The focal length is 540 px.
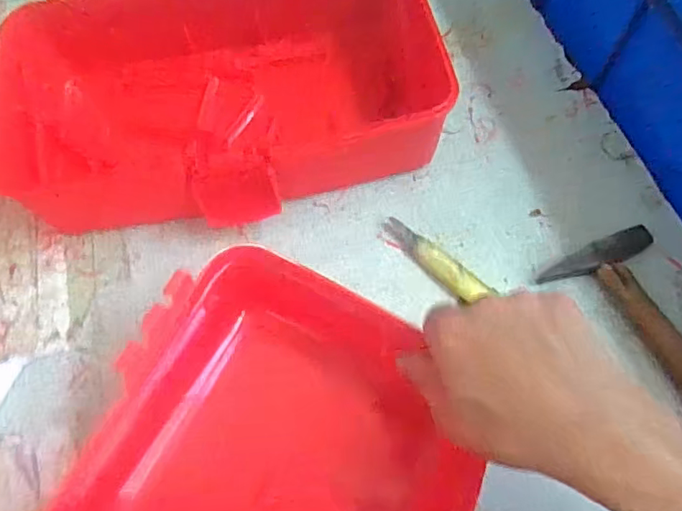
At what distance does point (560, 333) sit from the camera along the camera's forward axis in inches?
10.14

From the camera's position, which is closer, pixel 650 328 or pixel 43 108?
pixel 650 328

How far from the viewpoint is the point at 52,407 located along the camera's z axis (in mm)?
397

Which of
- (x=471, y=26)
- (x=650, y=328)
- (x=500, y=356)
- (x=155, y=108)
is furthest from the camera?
(x=471, y=26)

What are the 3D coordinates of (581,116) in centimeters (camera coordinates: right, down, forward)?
(21.6, -12.4, 48.0)

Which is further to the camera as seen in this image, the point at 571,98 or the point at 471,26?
the point at 471,26

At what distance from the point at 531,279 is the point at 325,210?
0.17 metres

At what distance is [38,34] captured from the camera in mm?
454

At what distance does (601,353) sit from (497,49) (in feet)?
1.20

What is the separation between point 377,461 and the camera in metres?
0.36

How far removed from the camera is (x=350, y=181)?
46.5 cm

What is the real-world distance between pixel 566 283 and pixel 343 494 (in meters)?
0.23

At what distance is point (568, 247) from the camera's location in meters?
0.43

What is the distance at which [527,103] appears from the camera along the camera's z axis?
486 millimetres

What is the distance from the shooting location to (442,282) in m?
0.42

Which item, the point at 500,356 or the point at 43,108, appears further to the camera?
the point at 43,108

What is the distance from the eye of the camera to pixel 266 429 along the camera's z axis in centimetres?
37.0

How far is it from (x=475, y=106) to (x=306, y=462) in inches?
13.12

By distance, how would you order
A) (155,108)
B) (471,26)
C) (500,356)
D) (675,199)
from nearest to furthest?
(500,356)
(675,199)
(155,108)
(471,26)

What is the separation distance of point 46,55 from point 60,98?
39 millimetres

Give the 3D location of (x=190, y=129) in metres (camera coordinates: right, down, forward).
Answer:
(-0.135, -0.112, 0.482)

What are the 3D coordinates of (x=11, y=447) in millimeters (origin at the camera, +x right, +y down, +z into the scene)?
(-230, 134, 388)

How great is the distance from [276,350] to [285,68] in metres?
0.27
